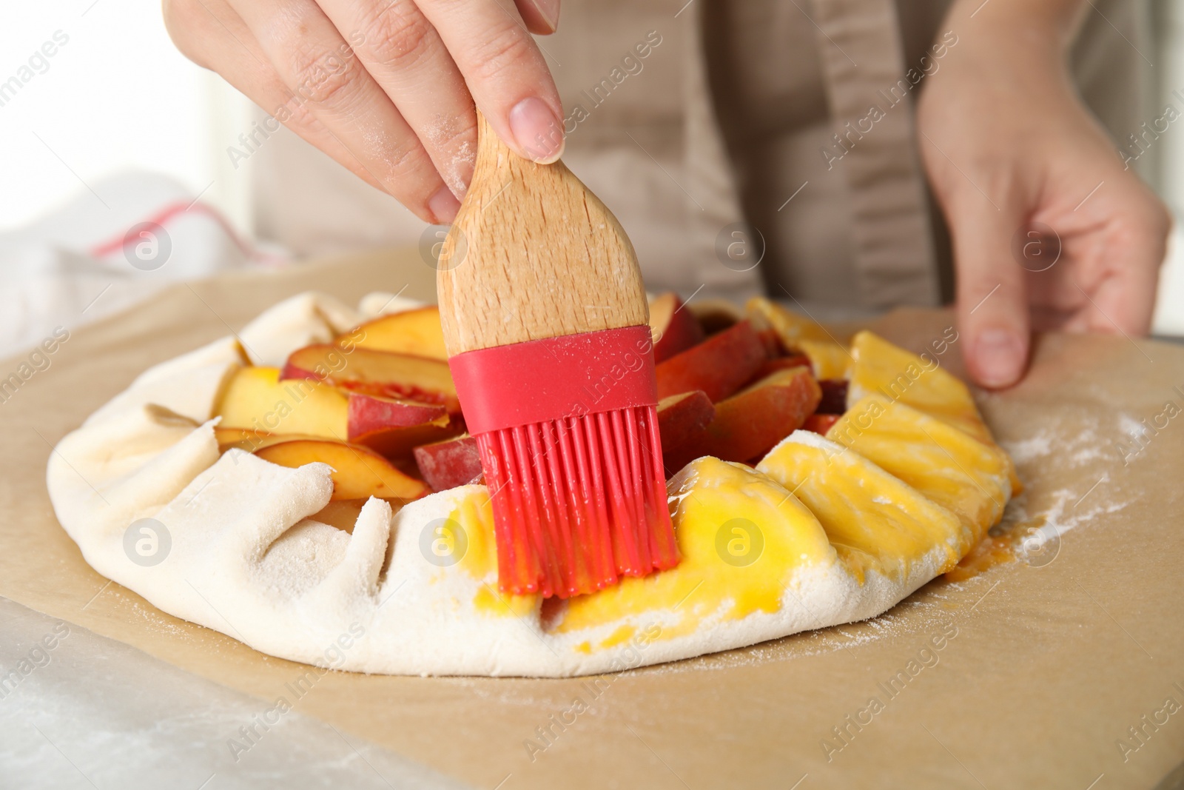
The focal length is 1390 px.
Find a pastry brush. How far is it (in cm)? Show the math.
Location: (554, 378)
Endpoints: (479, 115), (597, 588)
Size in pixels = √((597 − 479)² + (588 − 115)²) = 487 px
Actual size ≈ 11.7 cm
Depth = focal length × actual size ÷ size in pixels = 1390 × 11.7 ÷ 487 = 33.4 cm
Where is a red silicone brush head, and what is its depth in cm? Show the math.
Location: (571, 460)
Endpoints: (550, 339), (595, 590)
Size in pixels = √((595 − 550)² + (590 − 339)²) = 255 px
Actual size ≈ 6.1 cm
Depth = focal length × actual size ÷ size in pixels = 1390 × 6.1 ÷ 255 = 33.3 cm
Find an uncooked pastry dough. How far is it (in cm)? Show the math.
Location: (388, 564)
Endpoints: (55, 493), (950, 564)
Size in pixels = √((950 − 55)² + (564 − 493)²) = 898 px
Actual size ≈ 22.4 cm
Depth = focal length × actual size ÷ size in pixels = 1390 × 22.4 ÷ 898 = 34.7 cm
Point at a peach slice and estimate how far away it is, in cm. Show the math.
Location: (377, 373)
Endpoints: (289, 359), (455, 387)
Size in pixels = √((455 − 289)² + (387 − 359)²) = 168 px
Actual size ≈ 5.0 cm
Depth = focal length × actual size ÷ size in pixels = 1390 × 5.0 ÷ 168 = 41.4 cm
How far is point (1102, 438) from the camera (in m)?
0.443
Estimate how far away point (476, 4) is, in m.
0.331
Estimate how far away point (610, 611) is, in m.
0.340
